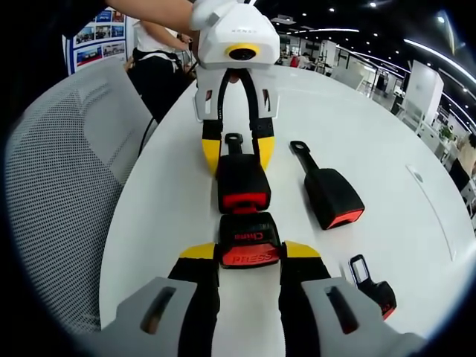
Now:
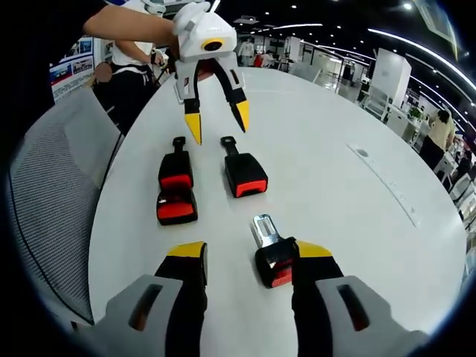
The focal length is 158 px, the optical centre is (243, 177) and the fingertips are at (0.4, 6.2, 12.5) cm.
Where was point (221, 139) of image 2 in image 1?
[291, 143]
